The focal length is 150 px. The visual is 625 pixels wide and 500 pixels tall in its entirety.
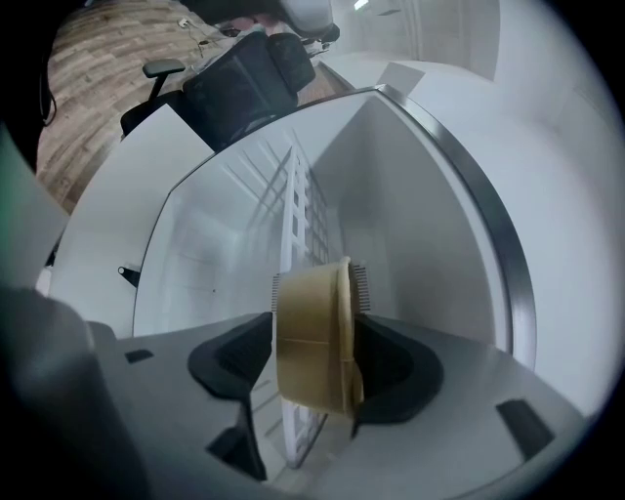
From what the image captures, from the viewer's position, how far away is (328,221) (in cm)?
30.6

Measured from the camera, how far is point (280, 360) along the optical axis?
0.266 feet

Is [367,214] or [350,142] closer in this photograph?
[350,142]

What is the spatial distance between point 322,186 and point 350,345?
0.803ft

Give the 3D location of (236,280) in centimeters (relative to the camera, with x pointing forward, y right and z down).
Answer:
(34.5, -19.2, 8.6)

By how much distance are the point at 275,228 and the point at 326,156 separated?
0.21m

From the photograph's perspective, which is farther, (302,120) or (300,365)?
(302,120)

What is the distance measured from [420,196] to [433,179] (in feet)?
0.08

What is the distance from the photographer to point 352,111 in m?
0.14

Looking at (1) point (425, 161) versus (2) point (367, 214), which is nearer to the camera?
(1) point (425, 161)

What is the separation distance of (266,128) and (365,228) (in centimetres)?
23.8

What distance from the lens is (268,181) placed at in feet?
0.79

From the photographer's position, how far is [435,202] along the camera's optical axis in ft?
0.25

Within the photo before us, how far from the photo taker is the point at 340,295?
3.16 inches

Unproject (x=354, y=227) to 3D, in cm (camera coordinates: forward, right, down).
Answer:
(29.2, 8.4, -4.1)

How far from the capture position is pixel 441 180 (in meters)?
0.06

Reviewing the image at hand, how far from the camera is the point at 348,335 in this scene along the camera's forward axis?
0.07 m

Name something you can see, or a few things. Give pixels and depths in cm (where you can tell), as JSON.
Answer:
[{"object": "tan container", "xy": [311, 332], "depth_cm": 8.0}, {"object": "wire shelf", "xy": [297, 220]}]
